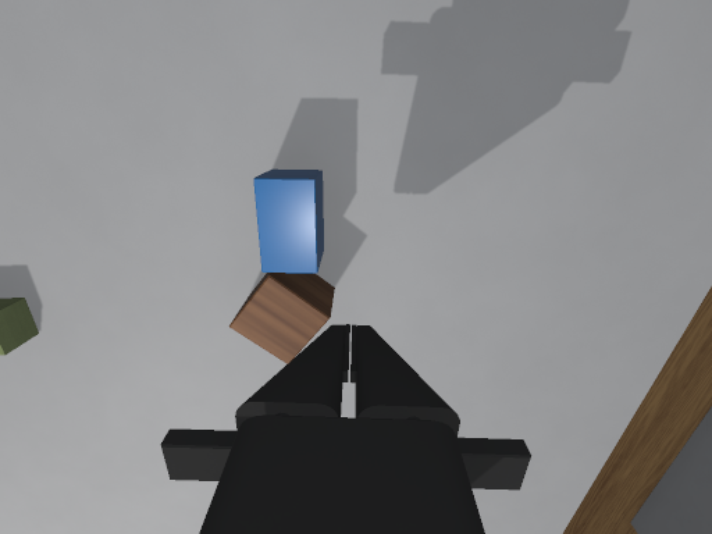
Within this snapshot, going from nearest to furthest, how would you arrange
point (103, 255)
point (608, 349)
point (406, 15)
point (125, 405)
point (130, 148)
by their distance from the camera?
point (406, 15) → point (130, 148) → point (103, 255) → point (608, 349) → point (125, 405)

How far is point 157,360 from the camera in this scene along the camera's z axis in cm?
23.8

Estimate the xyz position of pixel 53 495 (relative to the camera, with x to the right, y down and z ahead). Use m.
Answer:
(-0.249, 0.189, 0.289)

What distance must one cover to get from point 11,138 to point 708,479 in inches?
71.09

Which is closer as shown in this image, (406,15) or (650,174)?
(406,15)

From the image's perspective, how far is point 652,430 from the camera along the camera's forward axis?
121.0 cm

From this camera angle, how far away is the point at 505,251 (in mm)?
207

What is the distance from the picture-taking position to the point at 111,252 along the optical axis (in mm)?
209

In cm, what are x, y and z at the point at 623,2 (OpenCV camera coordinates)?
(12.4, -12.3, 16.2)

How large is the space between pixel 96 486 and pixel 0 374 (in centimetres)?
11.6

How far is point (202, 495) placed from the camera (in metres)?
0.287

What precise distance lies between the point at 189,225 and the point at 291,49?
11.0 centimetres

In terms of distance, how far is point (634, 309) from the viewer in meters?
0.221

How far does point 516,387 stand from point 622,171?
15.0cm

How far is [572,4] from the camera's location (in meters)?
0.163

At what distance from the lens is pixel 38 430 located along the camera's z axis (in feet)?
0.860
